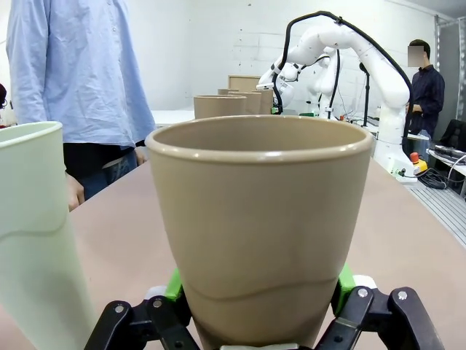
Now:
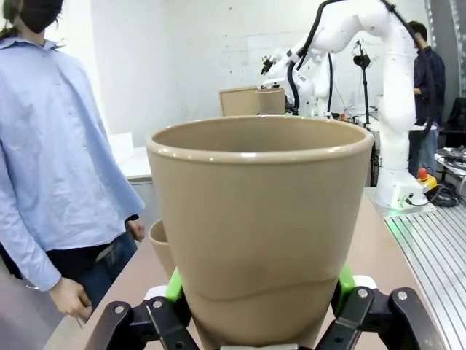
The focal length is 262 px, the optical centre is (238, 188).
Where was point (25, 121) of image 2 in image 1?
[78, 19]
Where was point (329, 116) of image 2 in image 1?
[330, 112]
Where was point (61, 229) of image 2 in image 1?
[81, 121]
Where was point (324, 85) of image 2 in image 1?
[329, 82]
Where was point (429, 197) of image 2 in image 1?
[419, 178]
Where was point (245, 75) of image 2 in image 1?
[253, 69]
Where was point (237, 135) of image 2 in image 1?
moved
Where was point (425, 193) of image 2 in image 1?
[416, 174]
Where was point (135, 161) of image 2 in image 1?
hidden
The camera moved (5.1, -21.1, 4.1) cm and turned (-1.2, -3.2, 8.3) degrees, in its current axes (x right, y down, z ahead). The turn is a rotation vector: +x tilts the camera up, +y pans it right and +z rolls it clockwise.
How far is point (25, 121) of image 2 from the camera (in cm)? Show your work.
Match in image 1: (78, 19)
Lens distortion: too large to triangulate
Depth ≈ 42.9 cm
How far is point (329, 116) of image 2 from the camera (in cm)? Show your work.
Match in image 1: (330, 112)
Lens distortion: too large to triangulate
Depth ≈ 186.3 cm
